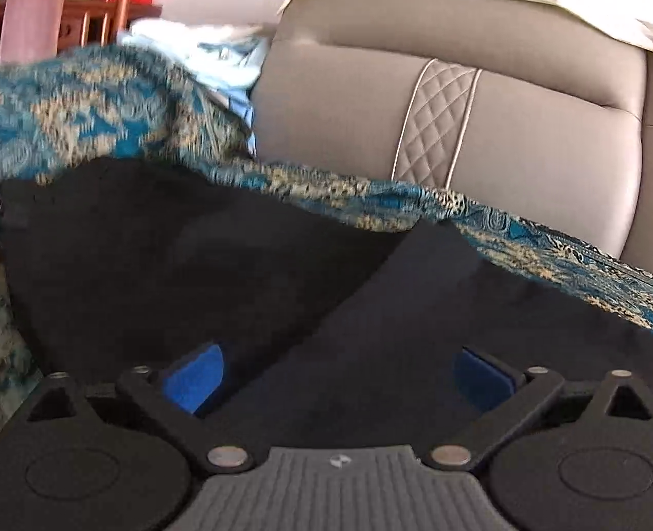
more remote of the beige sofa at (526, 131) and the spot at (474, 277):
the beige sofa at (526, 131)
